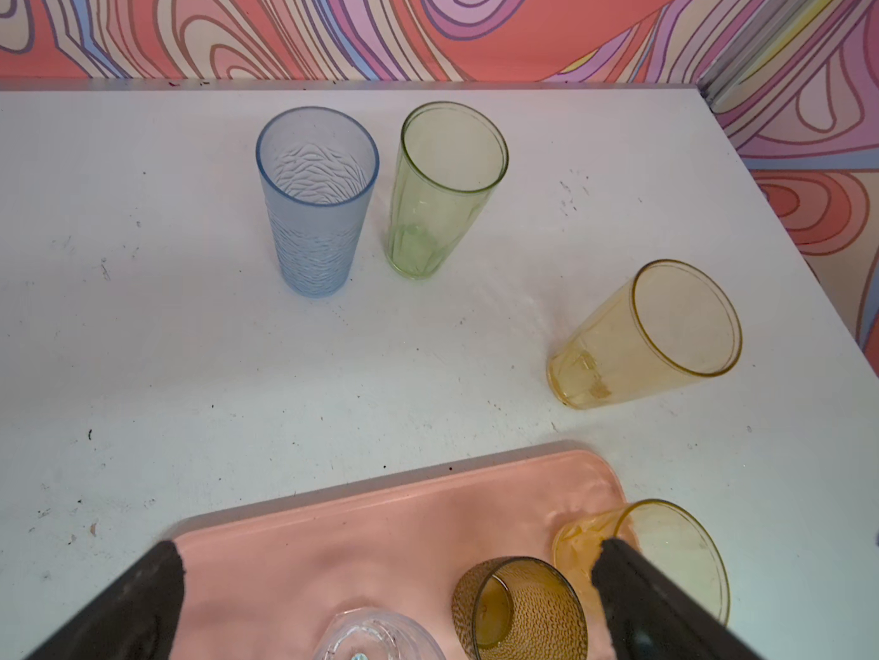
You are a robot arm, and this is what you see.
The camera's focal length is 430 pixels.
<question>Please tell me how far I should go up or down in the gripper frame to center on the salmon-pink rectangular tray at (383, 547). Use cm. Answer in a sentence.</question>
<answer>Move 20.3 centimeters down.</answer>
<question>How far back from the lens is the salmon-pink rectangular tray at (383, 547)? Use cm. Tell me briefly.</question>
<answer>33.0 centimeters.</answer>
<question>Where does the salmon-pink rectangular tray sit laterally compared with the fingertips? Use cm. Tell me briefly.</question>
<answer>Around 0.2 centimeters to the left.</answer>
